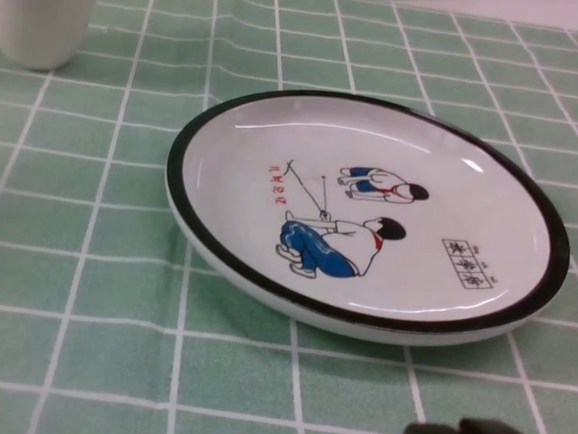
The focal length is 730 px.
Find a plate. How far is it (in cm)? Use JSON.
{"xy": [352, 206], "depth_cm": 38.0}
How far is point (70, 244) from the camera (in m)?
0.341
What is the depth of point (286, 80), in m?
0.488
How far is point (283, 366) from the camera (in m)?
0.303
